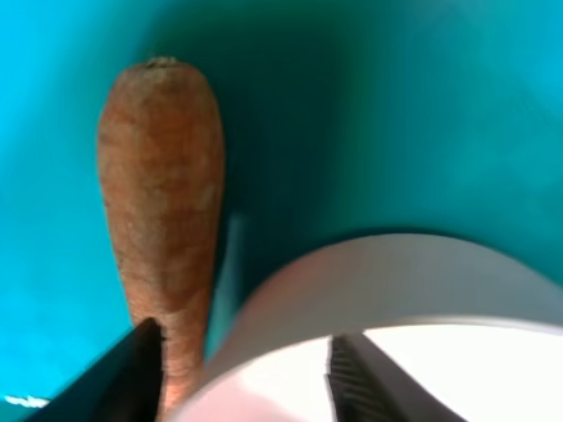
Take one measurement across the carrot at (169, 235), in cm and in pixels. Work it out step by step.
Actual size: about 2.4 cm
Edges: (111, 240), (215, 232)
Size in the image = sqrt((215 - 111)^2 + (240 - 232)^2) = 104 px
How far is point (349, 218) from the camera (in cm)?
11.2
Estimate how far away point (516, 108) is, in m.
0.095
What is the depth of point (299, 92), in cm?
10.1
